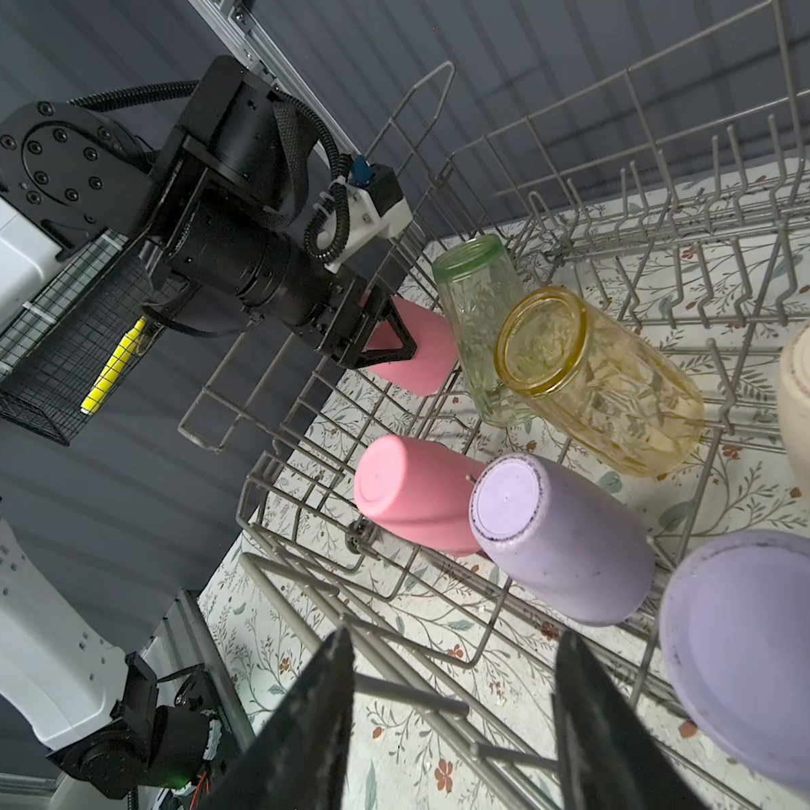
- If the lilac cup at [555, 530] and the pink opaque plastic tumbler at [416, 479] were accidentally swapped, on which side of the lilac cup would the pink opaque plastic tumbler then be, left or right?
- right
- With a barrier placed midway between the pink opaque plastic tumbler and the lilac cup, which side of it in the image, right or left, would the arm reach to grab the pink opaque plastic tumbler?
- left
